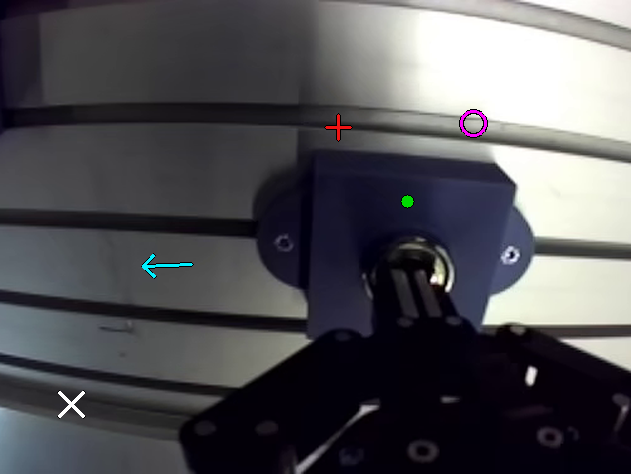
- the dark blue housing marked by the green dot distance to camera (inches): 6.7
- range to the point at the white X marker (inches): 10.2
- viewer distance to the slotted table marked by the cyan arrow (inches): 8.5
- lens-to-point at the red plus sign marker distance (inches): 7.3
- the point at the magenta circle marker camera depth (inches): 7.3
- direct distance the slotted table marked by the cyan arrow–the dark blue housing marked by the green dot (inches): 4.9
